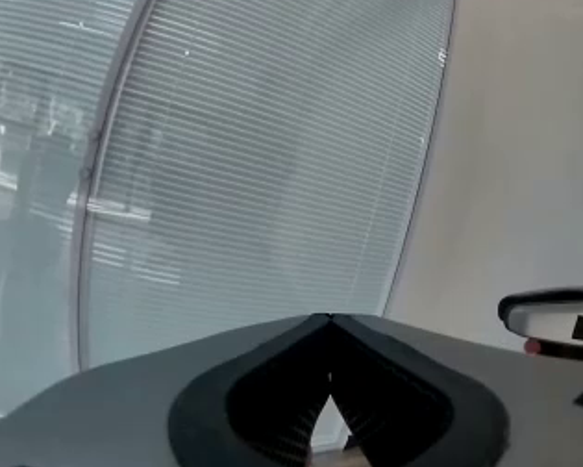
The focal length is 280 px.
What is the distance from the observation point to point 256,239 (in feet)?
3.11

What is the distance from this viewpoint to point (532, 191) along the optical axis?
85.6 cm

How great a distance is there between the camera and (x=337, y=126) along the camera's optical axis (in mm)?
920

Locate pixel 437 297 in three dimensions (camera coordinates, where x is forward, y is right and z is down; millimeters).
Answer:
(1202, 666, 317)

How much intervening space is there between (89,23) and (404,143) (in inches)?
46.58

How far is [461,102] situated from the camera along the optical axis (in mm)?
1005

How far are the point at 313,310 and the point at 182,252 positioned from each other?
520 millimetres

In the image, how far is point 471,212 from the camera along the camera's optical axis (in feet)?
3.58

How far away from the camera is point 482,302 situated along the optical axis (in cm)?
101.9

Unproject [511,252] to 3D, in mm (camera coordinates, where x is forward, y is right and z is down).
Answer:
(919, 859, 111)

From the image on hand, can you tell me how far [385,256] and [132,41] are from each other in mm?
1182

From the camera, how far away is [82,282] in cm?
82.1

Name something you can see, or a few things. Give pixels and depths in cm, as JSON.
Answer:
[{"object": "blinds", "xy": [252, 113], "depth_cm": 84.0}]

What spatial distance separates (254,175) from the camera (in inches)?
35.15

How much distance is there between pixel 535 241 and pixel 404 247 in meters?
0.52
